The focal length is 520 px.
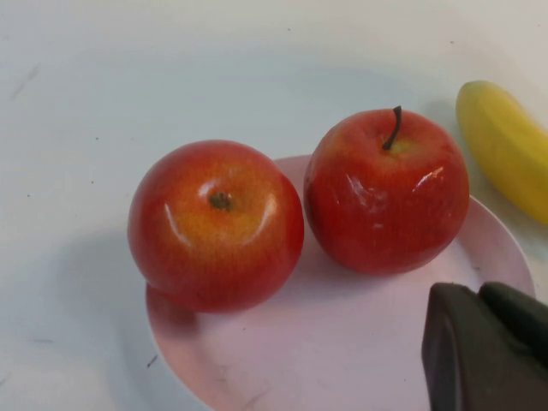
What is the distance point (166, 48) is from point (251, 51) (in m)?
0.06

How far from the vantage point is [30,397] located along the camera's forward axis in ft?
0.65

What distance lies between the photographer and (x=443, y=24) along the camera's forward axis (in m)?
0.36

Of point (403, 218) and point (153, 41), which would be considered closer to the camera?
point (403, 218)

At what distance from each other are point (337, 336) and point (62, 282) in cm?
12.2

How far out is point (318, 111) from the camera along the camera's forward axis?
30.1 cm

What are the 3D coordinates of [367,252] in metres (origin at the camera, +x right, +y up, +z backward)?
(0.037, -0.015, -0.195)

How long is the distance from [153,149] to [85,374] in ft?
0.41

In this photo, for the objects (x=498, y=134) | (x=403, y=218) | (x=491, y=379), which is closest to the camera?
(x=491, y=379)

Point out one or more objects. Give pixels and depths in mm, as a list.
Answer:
- apples (216, 224): 167 mm
- pink plate (342, 343): 209 mm

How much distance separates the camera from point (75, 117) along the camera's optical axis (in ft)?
0.98

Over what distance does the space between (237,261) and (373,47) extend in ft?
0.76

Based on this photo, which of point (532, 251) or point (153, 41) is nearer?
point (532, 251)

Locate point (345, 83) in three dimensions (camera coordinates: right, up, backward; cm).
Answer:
(4.6, 8.0, -31.9)

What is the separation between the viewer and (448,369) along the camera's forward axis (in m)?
0.08

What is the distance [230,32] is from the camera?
0.36 metres

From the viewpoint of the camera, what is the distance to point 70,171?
27.2cm

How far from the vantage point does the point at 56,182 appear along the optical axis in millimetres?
267
